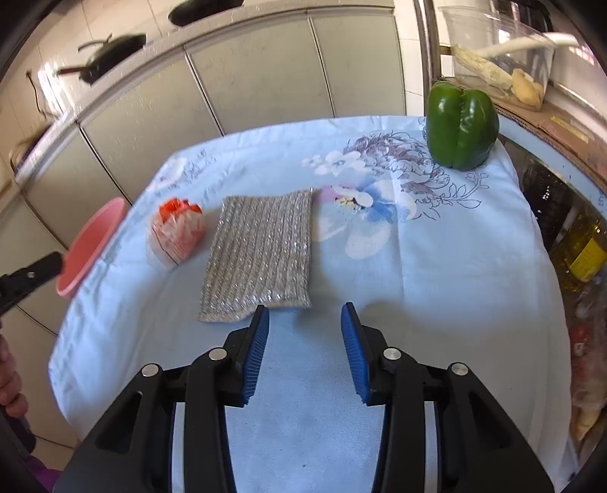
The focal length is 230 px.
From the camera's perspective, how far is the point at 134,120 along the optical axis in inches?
18.53

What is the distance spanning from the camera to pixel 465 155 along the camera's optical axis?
0.165m

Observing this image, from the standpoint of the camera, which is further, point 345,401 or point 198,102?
point 198,102

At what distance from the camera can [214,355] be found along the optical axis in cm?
7.6

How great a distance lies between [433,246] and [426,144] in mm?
126

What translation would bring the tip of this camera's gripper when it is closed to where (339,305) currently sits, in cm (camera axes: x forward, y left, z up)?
(1.1, -2.0, 0.3)

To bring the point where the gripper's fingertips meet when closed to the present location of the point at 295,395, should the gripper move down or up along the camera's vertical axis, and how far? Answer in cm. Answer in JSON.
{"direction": "down", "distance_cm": 4.3}

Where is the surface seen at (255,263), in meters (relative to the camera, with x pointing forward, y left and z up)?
(0.171, 0.037, -0.010)

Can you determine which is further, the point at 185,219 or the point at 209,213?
the point at 209,213

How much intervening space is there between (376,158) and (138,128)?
688 mm

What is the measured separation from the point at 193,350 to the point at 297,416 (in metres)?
0.086

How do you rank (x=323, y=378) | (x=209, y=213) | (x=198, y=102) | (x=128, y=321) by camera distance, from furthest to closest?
(x=198, y=102) > (x=209, y=213) > (x=128, y=321) > (x=323, y=378)

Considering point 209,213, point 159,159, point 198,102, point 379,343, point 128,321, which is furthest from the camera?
point 159,159

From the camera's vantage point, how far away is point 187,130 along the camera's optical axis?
58.1cm

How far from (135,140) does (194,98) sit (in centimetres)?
22.1

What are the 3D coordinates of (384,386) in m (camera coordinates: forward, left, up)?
(0.064, -0.026, -0.045)

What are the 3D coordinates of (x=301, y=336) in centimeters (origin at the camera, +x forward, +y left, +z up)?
(13.3, 0.2, -5.1)

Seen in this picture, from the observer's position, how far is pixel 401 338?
0.118 meters

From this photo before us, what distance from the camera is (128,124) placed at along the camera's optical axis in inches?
18.45

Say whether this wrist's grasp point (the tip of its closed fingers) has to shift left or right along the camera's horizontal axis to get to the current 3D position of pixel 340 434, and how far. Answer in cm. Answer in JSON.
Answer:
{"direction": "right", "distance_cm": 1.7}

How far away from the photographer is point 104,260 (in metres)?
0.234

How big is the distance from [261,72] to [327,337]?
0.745 m

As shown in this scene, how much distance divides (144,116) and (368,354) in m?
0.772

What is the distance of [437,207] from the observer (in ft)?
0.548

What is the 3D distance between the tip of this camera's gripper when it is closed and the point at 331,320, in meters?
0.017

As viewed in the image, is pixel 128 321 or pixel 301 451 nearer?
pixel 301 451

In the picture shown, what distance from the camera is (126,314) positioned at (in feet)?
0.573
